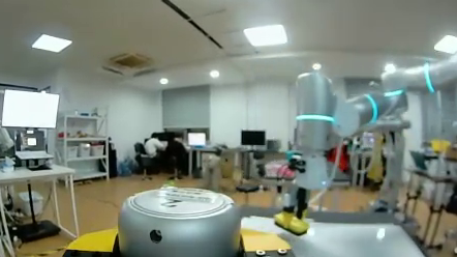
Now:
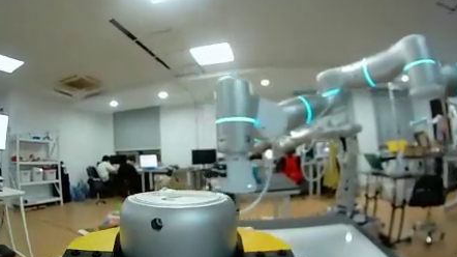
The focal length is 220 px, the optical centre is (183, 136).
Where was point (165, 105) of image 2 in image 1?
[216, 84]
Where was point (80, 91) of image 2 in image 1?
[130, 69]
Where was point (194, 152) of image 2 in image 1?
[244, 133]
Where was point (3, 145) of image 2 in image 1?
[53, 125]
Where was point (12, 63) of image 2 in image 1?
[60, 43]
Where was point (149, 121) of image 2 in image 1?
[199, 99]
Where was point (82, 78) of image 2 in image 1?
[132, 56]
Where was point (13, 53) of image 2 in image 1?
[61, 33]
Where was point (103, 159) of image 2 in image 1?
[152, 135]
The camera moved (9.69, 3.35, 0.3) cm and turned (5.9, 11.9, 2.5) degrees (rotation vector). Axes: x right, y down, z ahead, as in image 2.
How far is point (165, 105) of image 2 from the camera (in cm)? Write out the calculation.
Same point in image 1: (216, 84)
Lens distortion: small
With the camera's turn undone = (216, 84) rotated by (-5.9, -11.9, -2.5) degrees = (168, 107)
Shift in x = 168 - 165 = 3 px, too small to triangulate
Depth by eye ~ 572.1 cm
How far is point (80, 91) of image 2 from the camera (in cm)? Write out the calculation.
Same point in image 1: (130, 69)
Lens distortion: too large to triangulate
Depth by eye ~ 457.4 cm
